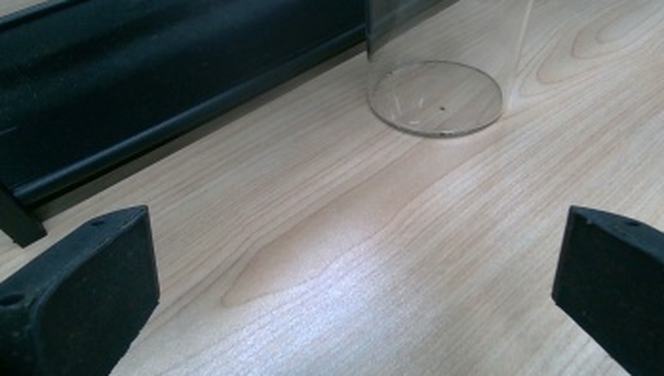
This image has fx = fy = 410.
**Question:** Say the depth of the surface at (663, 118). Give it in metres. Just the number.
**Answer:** 0.177

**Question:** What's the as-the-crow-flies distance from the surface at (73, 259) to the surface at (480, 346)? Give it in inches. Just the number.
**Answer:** 4.1

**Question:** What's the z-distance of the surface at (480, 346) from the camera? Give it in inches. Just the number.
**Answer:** 4.6

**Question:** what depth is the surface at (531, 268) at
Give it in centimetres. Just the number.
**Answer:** 13.3

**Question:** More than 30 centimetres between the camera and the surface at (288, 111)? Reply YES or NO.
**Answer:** NO.

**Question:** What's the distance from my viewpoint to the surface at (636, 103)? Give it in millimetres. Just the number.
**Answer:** 185

